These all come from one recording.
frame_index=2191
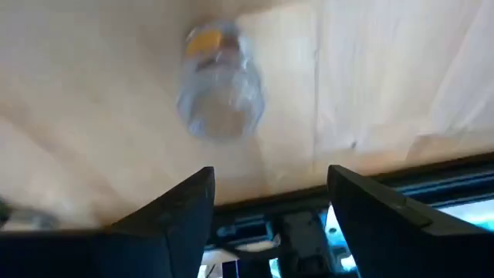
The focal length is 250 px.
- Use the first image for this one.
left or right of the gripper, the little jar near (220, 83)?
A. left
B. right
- A. left
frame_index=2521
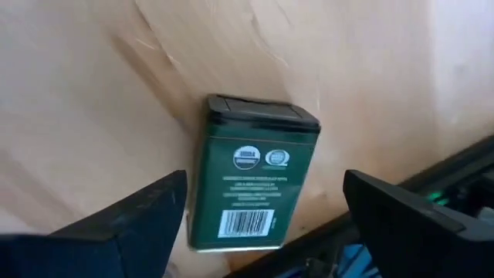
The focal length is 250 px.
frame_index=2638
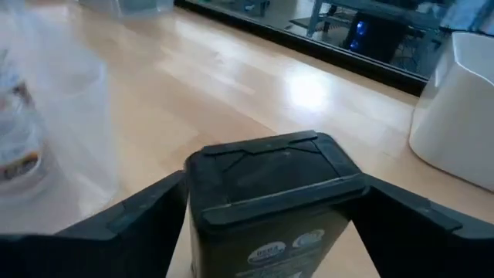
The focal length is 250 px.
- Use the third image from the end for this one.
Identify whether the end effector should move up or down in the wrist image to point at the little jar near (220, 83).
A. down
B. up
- B. up
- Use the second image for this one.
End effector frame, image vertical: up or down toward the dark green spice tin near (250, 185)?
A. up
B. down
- B. down
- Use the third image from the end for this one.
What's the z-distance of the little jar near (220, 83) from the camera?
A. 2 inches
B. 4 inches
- B. 4 inches
